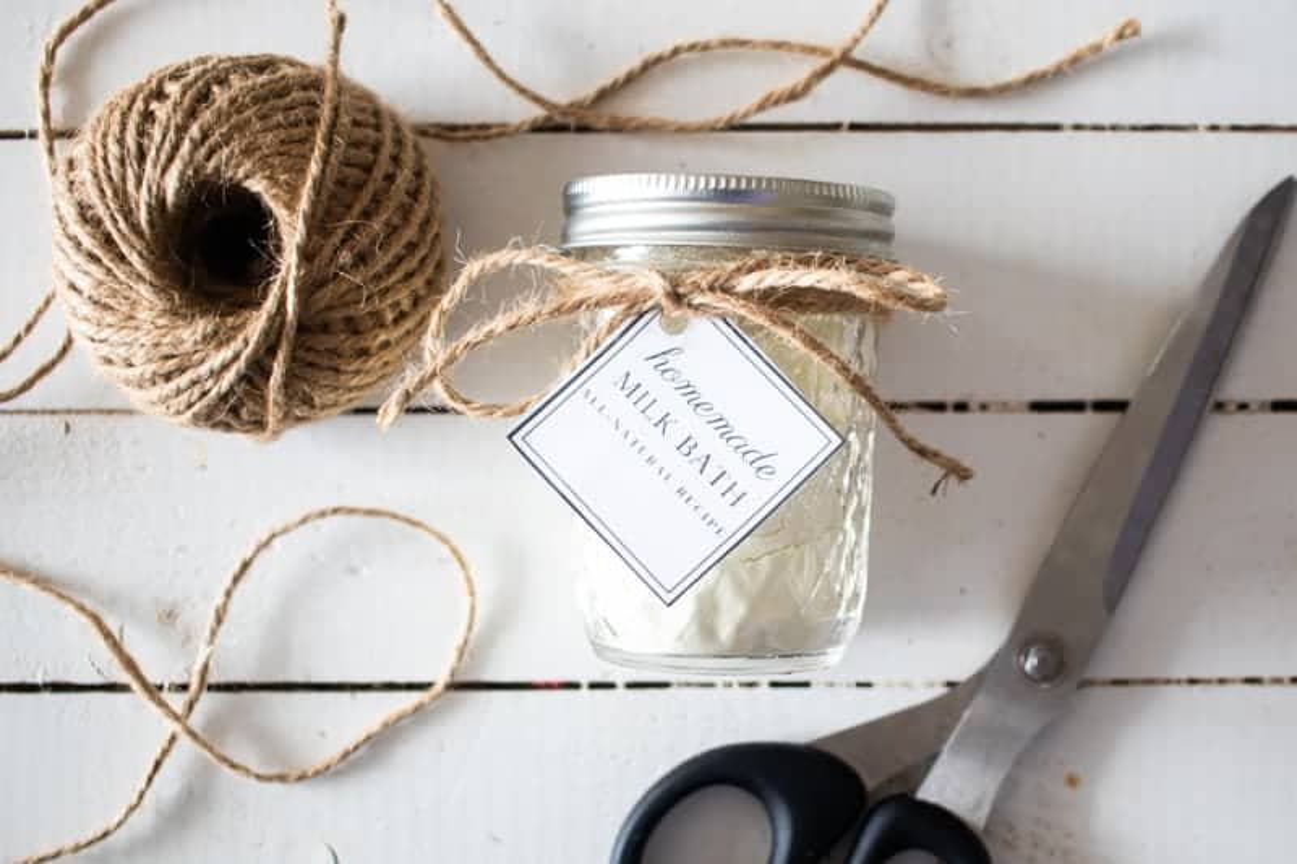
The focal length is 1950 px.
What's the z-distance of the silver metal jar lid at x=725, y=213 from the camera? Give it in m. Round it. Roughly 0.40 m.
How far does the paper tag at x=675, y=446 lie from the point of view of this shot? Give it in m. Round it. 0.40 m from the camera.
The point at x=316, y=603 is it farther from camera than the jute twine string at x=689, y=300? Yes.
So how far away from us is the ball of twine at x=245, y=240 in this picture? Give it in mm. I'd say 436 mm.
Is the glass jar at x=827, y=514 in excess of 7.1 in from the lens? Yes.
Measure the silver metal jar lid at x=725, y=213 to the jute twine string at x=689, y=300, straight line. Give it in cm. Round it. approx 2 cm
